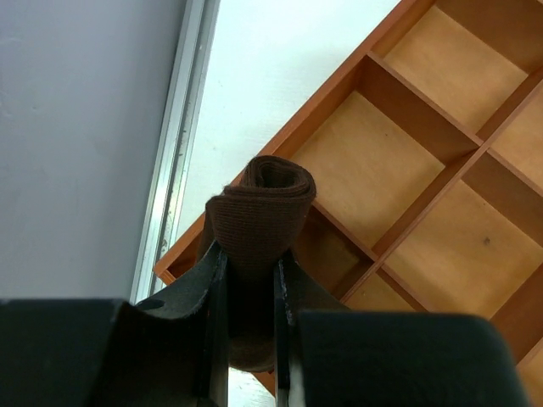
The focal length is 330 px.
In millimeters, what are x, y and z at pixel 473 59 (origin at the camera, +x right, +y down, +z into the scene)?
(138, -99, 223)

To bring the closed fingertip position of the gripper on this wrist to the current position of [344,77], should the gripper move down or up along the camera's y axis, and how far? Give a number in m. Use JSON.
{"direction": "up", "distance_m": 0.091}

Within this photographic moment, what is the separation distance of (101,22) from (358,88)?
0.535 feet

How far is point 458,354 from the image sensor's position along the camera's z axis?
0.105 ft

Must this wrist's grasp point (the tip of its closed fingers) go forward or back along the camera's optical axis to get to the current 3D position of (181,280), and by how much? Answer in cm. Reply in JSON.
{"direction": "back", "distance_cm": 5.7}

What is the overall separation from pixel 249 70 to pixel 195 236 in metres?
0.131

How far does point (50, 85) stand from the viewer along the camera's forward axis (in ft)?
0.527

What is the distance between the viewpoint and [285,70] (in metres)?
0.238

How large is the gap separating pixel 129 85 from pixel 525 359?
281 mm

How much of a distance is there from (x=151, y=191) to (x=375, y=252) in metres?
0.176

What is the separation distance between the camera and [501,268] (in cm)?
20.9

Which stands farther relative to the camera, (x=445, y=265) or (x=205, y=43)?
(x=205, y=43)

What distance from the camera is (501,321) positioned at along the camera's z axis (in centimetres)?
19.6

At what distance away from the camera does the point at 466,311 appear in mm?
208

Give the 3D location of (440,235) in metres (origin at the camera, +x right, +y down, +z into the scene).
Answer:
(0.111, 0.019, 0.214)

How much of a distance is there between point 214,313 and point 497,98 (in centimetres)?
24.2

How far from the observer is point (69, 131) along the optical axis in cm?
17.7

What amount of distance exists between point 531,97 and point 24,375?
0.239 metres

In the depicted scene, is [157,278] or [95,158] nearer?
[95,158]

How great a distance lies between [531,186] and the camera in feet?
0.571

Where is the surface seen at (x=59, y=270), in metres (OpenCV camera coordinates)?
(-0.117, 0.036, 0.183)

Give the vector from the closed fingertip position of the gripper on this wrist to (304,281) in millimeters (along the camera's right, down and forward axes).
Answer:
(15, 3, -57)

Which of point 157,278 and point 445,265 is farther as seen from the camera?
point 157,278

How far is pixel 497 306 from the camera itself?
0.677 feet

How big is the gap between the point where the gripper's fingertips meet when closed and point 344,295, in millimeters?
62
